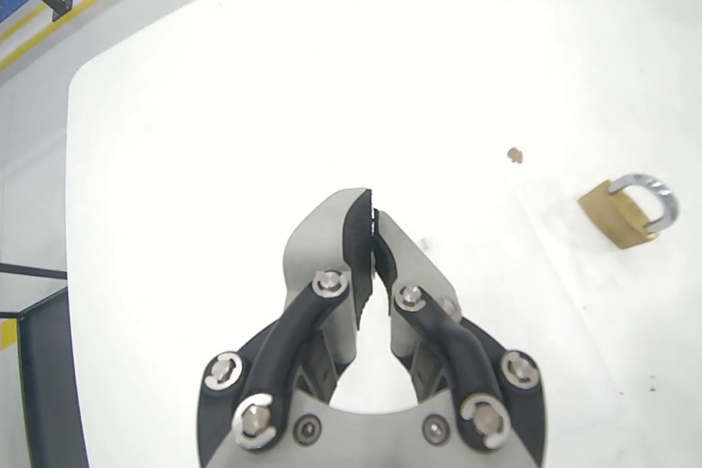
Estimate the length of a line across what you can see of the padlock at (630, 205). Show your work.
True span: about 4.2 cm
Edges: (614, 181), (654, 239)
Span in the image = sqrt((654 - 614)^2 + (239 - 181)^2) = 70 px
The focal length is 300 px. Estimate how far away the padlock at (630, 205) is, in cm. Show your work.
Distance = focal length * true span / span in the image = 300 * 4.2 / 70 = 18.0 cm
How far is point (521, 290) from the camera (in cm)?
20.6
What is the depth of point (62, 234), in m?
1.114
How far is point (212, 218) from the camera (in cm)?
26.0
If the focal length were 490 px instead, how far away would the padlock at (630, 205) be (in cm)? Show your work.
Distance = focal length * true span / span in the image = 490 * 4.2 / 70 = 29.4 cm
